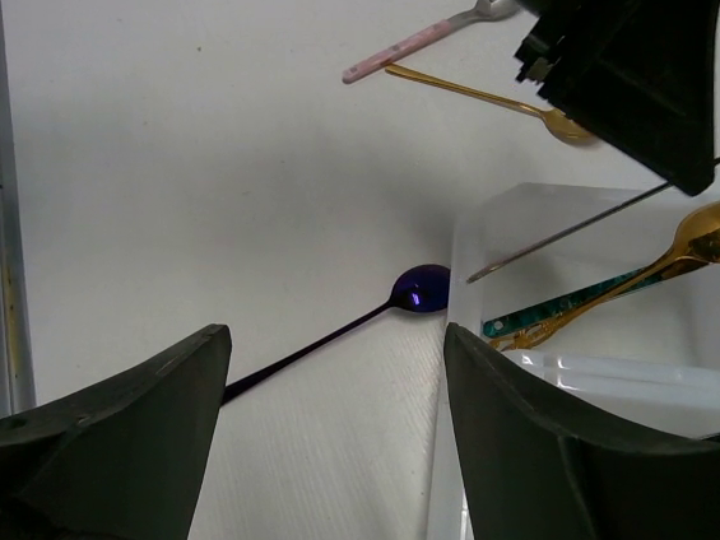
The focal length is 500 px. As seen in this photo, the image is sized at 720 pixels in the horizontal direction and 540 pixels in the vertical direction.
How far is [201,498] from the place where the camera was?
0.330 metres

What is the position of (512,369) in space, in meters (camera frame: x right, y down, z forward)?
(0.033, 0.021, 0.107)

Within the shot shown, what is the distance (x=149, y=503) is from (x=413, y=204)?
34.4cm

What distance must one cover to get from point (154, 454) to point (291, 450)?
0.847ft

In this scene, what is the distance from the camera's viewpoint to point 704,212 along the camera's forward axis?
0.969ft

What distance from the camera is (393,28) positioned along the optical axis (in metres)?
0.504

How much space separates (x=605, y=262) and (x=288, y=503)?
0.913 ft

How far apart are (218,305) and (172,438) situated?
0.974 feet

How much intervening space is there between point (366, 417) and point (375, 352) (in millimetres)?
47

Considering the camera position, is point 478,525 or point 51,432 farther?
point 478,525

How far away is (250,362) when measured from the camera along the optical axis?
369 mm

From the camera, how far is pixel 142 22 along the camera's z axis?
559 mm

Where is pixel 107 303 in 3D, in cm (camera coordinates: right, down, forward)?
(-20.7, 2.8, 40.5)

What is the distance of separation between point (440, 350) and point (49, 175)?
404mm

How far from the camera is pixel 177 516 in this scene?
10.8cm

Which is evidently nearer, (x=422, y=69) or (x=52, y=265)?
(x=52, y=265)

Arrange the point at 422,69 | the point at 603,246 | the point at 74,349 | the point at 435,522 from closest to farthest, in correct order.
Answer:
the point at 435,522, the point at 603,246, the point at 74,349, the point at 422,69

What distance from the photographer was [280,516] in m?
0.320

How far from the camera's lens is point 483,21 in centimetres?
49.3

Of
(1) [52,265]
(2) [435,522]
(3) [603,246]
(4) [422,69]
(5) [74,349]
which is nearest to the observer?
(2) [435,522]

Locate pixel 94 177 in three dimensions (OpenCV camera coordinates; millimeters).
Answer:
(-249, -87, 467)

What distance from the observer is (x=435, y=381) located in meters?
0.347

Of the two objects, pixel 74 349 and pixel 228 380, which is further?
pixel 74 349
